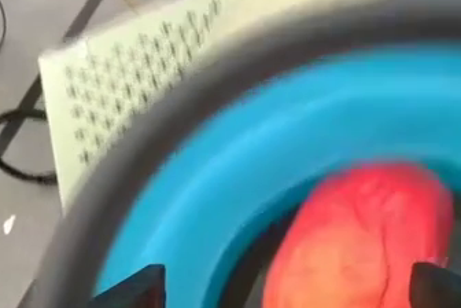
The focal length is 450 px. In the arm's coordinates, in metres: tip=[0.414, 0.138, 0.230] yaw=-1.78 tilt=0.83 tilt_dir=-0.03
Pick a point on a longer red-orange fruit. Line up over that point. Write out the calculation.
Longer red-orange fruit: pixel (350, 307)
Where the gripper would land: (295, 304)
Error right in the picture ≈ 0.016 m
Error up in the picture ≈ -0.002 m
Picture right, in the arm's axes = (cos(yaw), sin(yaw)) = (cos(-1.78), sin(-1.78)) = (-0.208, -0.978)
Picture up, in the arm's axes = (-sin(yaw), cos(yaw)) = (0.978, -0.208)
Move = error right * picture right + error up * picture up = 0.016 * (-0.208, -0.978) + (-0.002) * (0.978, -0.208) = (-0.005, -0.015) m
Goal = tip + move = (0.414, 0.138) + (-0.005, -0.015) = (0.409, 0.123) m
Length of the move = sqrt((-0.005)^2 + (-0.015)^2) = 0.016 m
Lined up before the move (within 0.02 m)? 0.016 < 0.02, so yes
